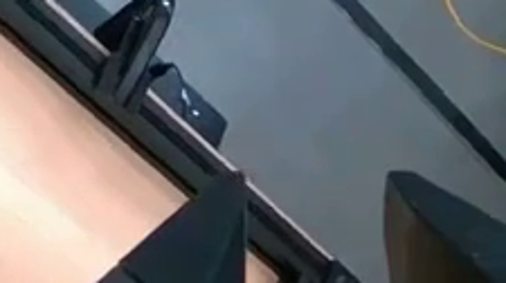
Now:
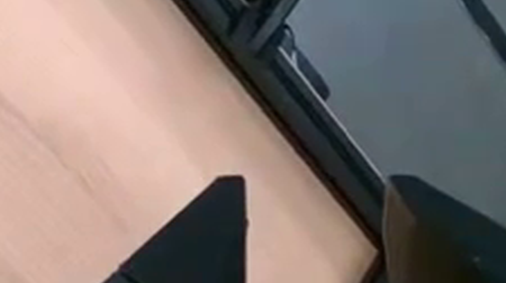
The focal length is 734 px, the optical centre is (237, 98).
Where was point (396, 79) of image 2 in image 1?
[296, 98]
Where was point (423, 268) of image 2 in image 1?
on the gripper
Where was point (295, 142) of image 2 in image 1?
[181, 184]
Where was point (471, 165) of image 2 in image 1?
[380, 170]
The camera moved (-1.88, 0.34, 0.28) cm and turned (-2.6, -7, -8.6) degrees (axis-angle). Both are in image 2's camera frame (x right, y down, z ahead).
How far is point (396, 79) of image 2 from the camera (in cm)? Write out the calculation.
Match in image 1: (296, 98)
Lens distortion: small
Without the rotation = (296, 98) rotated by (2.6, 7, 8.6) degrees = (389, 80)
Disparity in x = 389 − 396 = -7 px, too small to triangulate
Depth by eye ≈ 171.5 cm
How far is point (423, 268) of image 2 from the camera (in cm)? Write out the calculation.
Match in image 1: it moves with the camera, so can't triangulate
Depth by eye ≈ 8.7 cm
